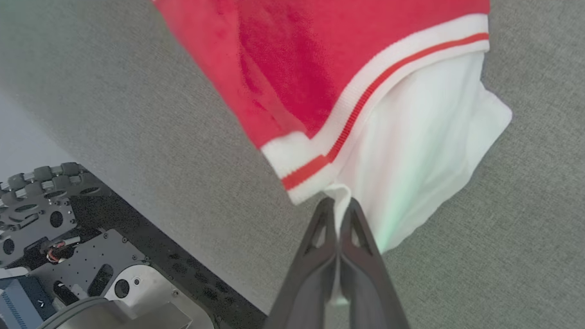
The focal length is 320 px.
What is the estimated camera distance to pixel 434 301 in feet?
0.59

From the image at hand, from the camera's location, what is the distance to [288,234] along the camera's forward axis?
0.21m

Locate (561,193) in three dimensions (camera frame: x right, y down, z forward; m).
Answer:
(0.153, 0.016, 0.160)

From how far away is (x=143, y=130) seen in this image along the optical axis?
25.4 centimetres

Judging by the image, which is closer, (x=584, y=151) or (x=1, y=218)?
(x=584, y=151)

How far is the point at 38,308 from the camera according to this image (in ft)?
1.65

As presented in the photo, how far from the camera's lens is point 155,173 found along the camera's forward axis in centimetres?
24.9

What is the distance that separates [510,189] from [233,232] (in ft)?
0.59

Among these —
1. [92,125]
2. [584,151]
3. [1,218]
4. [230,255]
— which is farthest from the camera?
[1,218]

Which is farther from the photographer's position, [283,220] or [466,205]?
[283,220]

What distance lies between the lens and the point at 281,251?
21.0cm

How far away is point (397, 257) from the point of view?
0.616ft

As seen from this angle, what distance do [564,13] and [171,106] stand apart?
26.4 centimetres

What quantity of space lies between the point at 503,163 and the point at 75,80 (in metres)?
0.33

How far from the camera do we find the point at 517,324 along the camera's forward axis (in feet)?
0.54

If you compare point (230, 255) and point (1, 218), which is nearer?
point (230, 255)

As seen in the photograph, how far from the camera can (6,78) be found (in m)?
0.32

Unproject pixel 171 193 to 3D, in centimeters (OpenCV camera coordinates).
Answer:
(-8.8, 2.2, 24.3)

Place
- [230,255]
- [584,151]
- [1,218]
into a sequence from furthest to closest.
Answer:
[1,218], [230,255], [584,151]

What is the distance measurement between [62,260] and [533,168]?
638 mm

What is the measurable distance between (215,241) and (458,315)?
6.52 inches

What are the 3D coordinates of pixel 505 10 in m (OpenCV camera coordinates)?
(0.127, -0.093, 0.176)

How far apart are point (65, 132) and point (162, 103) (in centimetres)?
10.0
